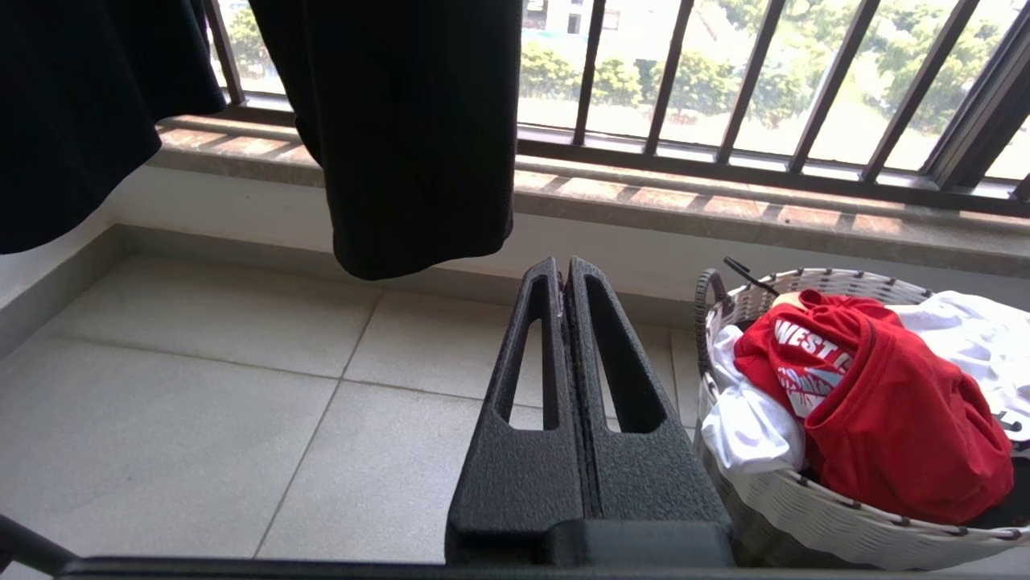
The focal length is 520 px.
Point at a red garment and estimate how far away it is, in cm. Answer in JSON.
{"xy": [910, 448], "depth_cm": 43.5}
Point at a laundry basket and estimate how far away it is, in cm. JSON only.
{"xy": [802, 526], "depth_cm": 51.2}
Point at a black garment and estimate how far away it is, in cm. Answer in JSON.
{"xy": [398, 69], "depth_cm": 27.8}
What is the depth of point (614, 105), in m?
0.912
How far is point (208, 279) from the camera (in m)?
1.057
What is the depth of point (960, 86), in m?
0.835
